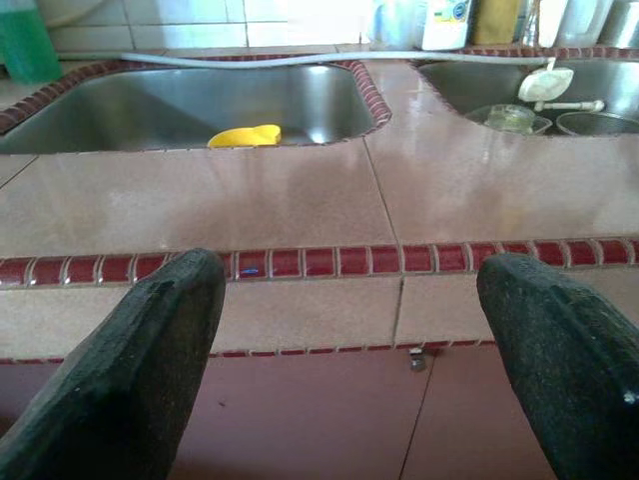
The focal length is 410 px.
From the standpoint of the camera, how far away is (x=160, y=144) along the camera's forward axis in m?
0.669

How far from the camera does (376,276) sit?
0.759 feet

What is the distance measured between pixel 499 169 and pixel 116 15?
2.127ft

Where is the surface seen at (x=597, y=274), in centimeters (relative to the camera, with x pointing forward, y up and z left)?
(23.5, -2.3, -16.4)

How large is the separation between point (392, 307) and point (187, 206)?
156mm

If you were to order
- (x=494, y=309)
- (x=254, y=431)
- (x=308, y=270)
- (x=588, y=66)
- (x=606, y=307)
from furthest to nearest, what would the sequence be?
(x=588, y=66) > (x=254, y=431) > (x=308, y=270) > (x=494, y=309) > (x=606, y=307)

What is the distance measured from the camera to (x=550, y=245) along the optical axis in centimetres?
24.2

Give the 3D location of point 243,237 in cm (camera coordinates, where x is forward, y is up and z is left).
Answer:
(25.3, -0.1, 4.7)

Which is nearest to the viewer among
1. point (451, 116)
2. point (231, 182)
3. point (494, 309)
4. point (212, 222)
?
point (494, 309)

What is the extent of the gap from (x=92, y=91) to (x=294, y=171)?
436 millimetres

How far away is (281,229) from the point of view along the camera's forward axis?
25.9 centimetres

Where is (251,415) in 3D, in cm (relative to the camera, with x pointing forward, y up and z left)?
(45.2, -20.2, 7.6)

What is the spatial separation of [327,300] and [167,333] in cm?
17.9

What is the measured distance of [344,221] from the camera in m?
0.265

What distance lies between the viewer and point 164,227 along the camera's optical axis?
26.4 cm

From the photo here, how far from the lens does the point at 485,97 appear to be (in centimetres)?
65.5

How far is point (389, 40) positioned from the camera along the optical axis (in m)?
0.591

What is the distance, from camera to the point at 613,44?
0.652m

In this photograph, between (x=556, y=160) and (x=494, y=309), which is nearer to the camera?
(x=494, y=309)

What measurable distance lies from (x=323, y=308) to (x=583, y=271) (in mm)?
154

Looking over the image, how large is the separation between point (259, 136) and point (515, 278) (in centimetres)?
59.3

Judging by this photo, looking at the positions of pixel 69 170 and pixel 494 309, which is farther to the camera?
pixel 69 170

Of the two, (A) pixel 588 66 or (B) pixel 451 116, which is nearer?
(B) pixel 451 116
